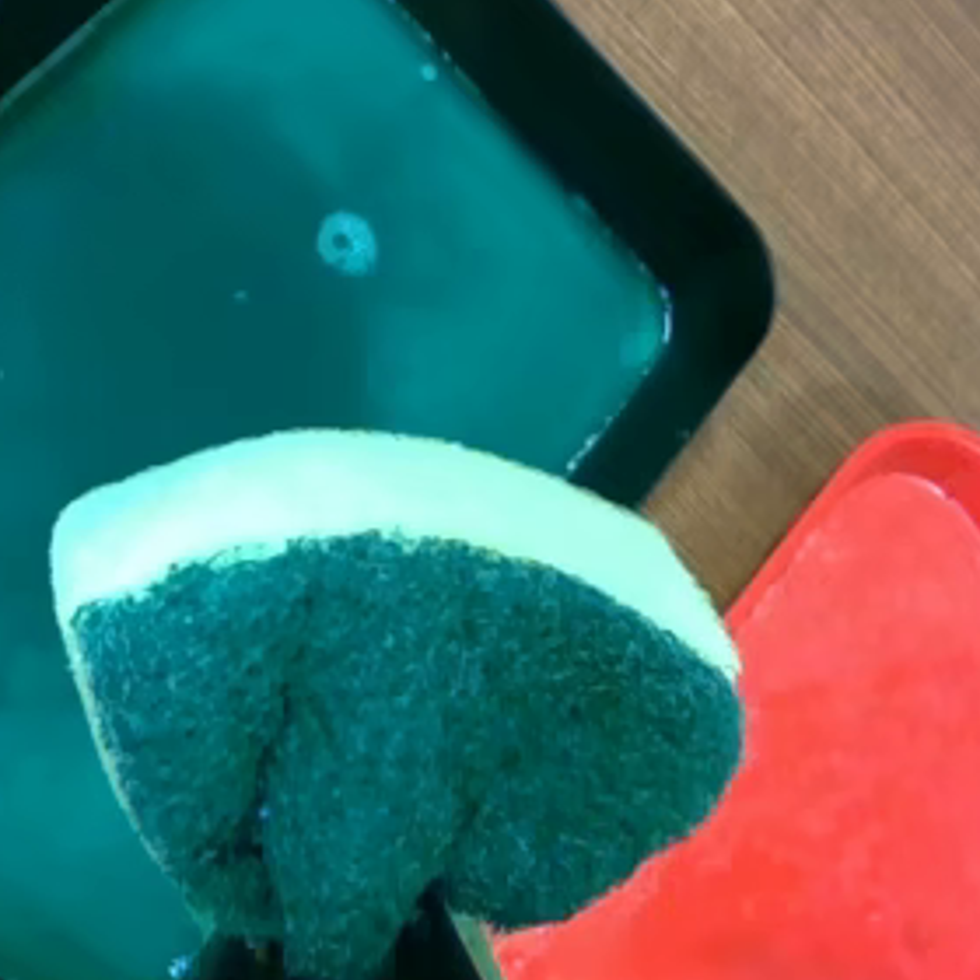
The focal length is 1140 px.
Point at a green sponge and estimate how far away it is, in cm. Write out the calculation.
Location: (393, 666)
Endpoints: (159, 864), (711, 607)
Apparent size = √((711 - 159)² + (864 - 607)²) = 609 px
Physical size ≈ 4.4 cm
Distance from the camera = focal length · physical size / apparent size = 1140 · 4.4 / 609 = 8.2 cm
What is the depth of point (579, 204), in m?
0.323
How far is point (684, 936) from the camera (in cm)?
31.6
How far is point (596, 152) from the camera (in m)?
0.307
